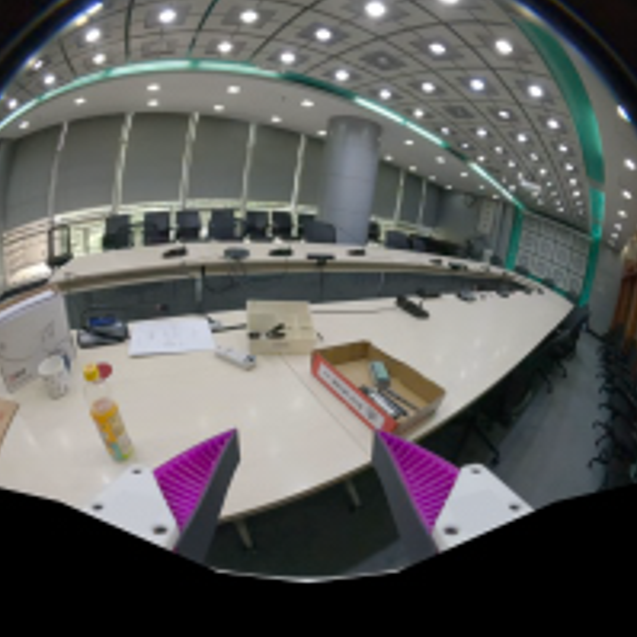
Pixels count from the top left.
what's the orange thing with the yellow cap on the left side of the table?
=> a drink bottle
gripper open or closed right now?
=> The gripper is open.
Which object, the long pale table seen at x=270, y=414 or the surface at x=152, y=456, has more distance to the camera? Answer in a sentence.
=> In this photo, of the long pale table seen at x=270, y=414 and the surface at x=152, y=456, the more distant one is the long pale table seen at x=270, y=414.
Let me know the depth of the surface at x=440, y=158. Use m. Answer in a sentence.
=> The z-distance from the camera to the surface at x=440, y=158 is 5.43 metres.
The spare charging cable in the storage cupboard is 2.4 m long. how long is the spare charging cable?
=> 2.4 m
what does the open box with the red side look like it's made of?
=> cardboard
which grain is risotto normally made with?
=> rice, usually arborio
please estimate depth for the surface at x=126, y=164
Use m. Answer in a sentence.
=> The camera is separated from the surface at x=126, y=164 by 3.55 metres.
